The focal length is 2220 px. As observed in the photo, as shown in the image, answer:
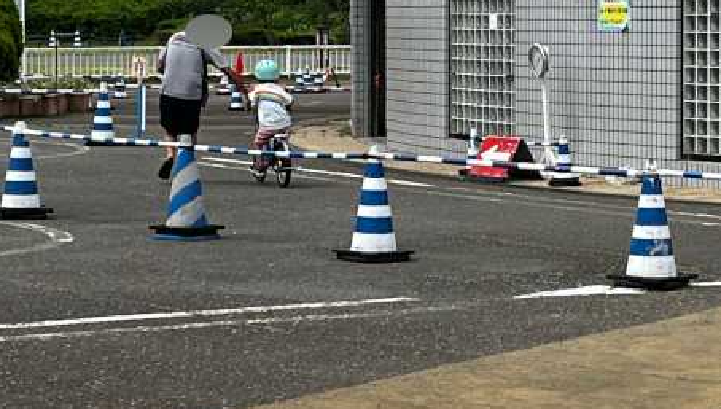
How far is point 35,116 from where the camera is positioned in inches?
1662

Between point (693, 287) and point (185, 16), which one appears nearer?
point (693, 287)

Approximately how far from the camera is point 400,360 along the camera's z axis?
485 inches

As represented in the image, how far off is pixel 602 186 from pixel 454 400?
14.6 meters

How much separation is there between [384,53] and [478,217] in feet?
43.6

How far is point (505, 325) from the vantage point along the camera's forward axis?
45.0 feet

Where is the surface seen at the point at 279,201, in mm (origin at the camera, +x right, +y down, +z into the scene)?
(-840, -33, 22980)

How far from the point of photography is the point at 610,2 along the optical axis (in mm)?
26125

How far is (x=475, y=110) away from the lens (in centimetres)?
2913

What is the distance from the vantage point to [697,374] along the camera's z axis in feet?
38.5

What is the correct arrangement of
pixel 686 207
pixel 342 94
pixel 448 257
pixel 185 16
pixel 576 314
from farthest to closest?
pixel 185 16
pixel 342 94
pixel 686 207
pixel 448 257
pixel 576 314

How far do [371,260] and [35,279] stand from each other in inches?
105

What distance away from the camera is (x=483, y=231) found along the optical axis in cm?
1976

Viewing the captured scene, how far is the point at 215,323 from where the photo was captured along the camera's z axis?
1372 cm

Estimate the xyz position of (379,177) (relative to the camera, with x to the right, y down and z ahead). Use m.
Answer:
(0.15, -0.21, 17.30)

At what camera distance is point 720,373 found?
11.8 meters

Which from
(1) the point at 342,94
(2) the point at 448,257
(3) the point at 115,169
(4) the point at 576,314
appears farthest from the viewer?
(1) the point at 342,94

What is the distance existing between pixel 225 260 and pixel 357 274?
1360 mm

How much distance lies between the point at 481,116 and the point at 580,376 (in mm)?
17404

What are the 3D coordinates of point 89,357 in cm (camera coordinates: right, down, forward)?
(-151, 85, 1239)

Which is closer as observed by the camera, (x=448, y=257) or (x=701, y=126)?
(x=448, y=257)

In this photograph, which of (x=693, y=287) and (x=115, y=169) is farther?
(x=115, y=169)

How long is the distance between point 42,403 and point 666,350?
3672 mm
